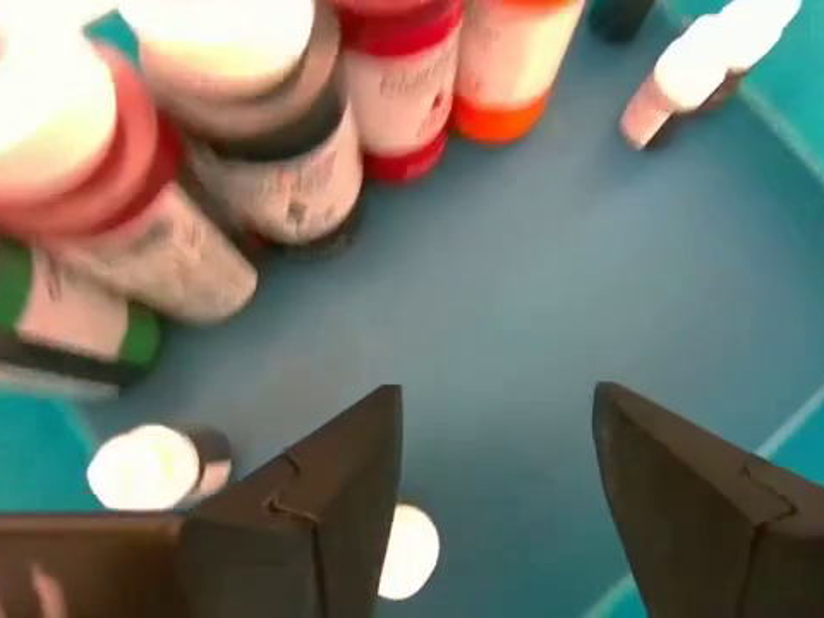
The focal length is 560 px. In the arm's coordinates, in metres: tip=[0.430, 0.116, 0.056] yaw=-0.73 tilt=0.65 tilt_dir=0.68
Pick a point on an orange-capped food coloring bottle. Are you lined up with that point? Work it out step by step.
Orange-capped food coloring bottle: pixel (519, 31)
Going straight down, the gripper lands at: (463, 434)
Offset right in the picture: about 0.005 m
Offset up in the picture: about 0.089 m
Picture right, in the arm's axes = (cos(yaw), sin(yaw)) = (cos(-0.73), sin(-0.73)) = (0.745, -0.667)
Picture up, in the arm's axes = (-sin(yaw), cos(yaw)) = (0.667, 0.745)
Move = offset right * picture right + offset up * picture up = 0.005 * (0.745, -0.667) + 0.089 * (0.667, 0.745) = (0.063, 0.063) m
Goal = tip + move = (0.430, 0.116) + (0.063, 0.063) = (0.493, 0.179) m
Length of the move = sqrt(0.063^2 + 0.063^2) = 0.089 m
Lined up (within 0.02 m)? 0.089 >= 0.02, so no
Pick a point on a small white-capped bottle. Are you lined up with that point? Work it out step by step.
Small white-capped bottle: pixel (682, 83)
Going straight down, the gripper lands at: (463, 434)
Offset right in the picture: about 0.058 m
Offset up in the picture: about 0.095 m
Picture right, in the arm's axes = (cos(yaw), sin(yaw)) = (cos(-0.73), sin(-0.73)) = (0.745, -0.667)
Picture up, in the arm's axes = (-sin(yaw), cos(yaw)) = (0.667, 0.745)
Move = offset right * picture right + offset up * picture up = 0.058 * (0.745, -0.667) + 0.095 * (0.667, 0.745) = (0.107, 0.032) m
Goal = tip + move = (0.430, 0.116) + (0.107, 0.032) = (0.537, 0.148) m
Length of the move = sqrt(0.107^2 + 0.032^2) = 0.112 m
Lined up (within 0.02 m)? 0.112 >= 0.02, so no
